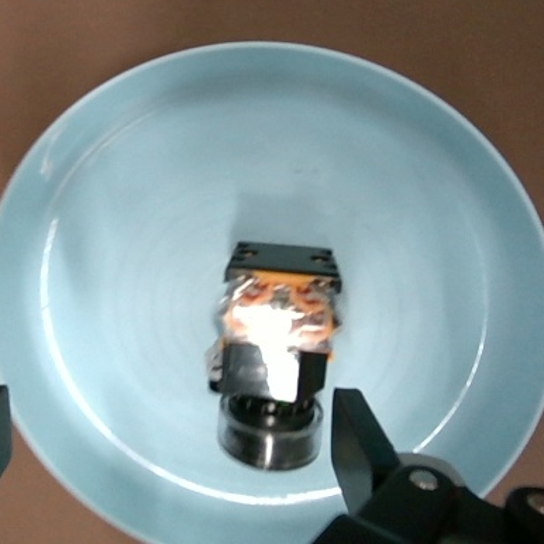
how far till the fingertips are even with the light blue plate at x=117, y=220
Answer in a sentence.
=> To be level with the light blue plate at x=117, y=220, the gripper must still advance 0.031 m.
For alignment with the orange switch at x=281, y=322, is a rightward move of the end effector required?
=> Yes.
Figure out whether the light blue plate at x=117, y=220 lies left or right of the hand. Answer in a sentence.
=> The light blue plate at x=117, y=220 is positioned to the gripper's left.
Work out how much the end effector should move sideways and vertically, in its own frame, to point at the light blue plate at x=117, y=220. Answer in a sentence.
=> It's 0.020 m to the left and 0.057 m up in the gripper's frame.
